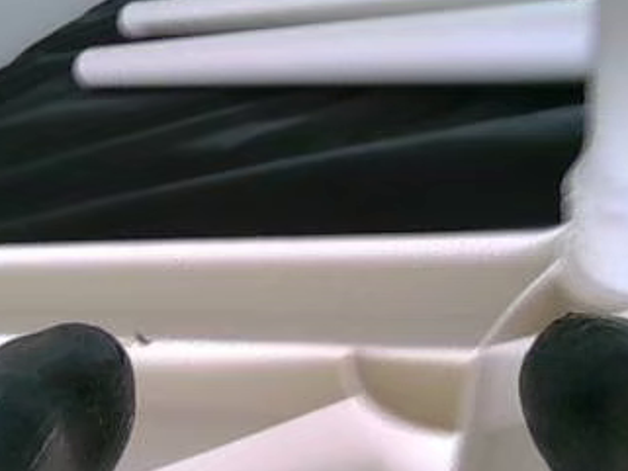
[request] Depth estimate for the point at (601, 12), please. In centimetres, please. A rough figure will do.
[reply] Its depth is about 21 cm.
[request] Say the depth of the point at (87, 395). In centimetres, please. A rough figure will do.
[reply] 8 cm from the camera.
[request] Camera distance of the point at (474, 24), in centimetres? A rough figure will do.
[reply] 47 cm from the camera.
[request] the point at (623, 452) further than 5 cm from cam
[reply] yes
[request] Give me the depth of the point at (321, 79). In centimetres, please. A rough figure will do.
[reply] About 53 cm from the camera.
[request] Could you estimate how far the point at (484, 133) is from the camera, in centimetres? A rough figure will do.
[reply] Somewhere near 42 cm.
